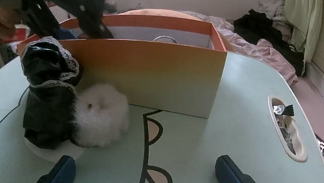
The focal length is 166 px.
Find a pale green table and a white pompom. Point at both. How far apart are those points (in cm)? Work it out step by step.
Pale green table: pixel (247, 115), depth ≈ 15.6 cm
White pompom: pixel (100, 120), depth ≈ 11.8 cm
Offset across the image ≈ 14.5 cm
Depth offset = 15.6 − 11.8 = 3.8 cm
Total distance = √(offset across the image² + depth offset²) = √(14.5² + 3.8²) = 15.0 cm
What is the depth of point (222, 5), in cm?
106.9
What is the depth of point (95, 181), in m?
0.11
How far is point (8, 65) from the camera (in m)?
0.28
